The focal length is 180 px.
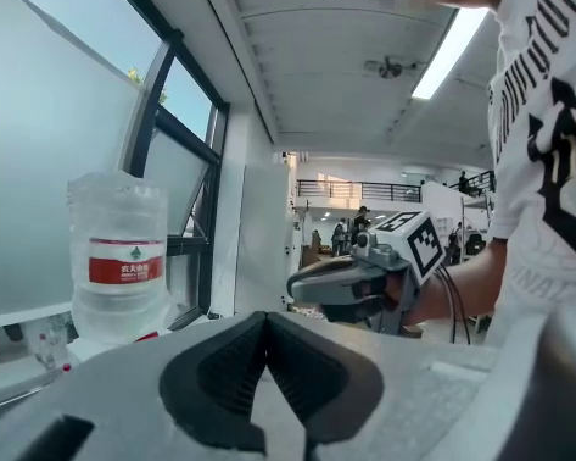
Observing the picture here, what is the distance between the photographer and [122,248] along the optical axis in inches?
12.23

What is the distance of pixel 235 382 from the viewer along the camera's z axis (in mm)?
70

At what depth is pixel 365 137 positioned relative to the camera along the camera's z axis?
2.825 metres

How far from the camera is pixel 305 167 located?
5.319 meters

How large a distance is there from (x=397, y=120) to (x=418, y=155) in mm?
919

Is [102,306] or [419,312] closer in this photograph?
[419,312]

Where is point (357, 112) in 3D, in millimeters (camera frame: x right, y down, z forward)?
(993, -1604, 2236)

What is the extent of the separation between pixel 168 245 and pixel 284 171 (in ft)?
3.774

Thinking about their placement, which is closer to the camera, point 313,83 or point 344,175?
point 313,83

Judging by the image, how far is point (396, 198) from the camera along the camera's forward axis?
16.960 feet

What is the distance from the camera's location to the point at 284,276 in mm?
1704

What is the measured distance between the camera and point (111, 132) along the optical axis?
2.037ft

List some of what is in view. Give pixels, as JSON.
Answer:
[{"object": "window", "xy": [21, 159]}]

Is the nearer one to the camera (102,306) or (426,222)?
(426,222)

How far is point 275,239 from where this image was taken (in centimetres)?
161.6

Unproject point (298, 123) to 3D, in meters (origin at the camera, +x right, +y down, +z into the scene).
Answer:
(0.198, -1.636, 2.598)

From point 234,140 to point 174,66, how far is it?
879 millimetres

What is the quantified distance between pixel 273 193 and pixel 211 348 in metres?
1.621
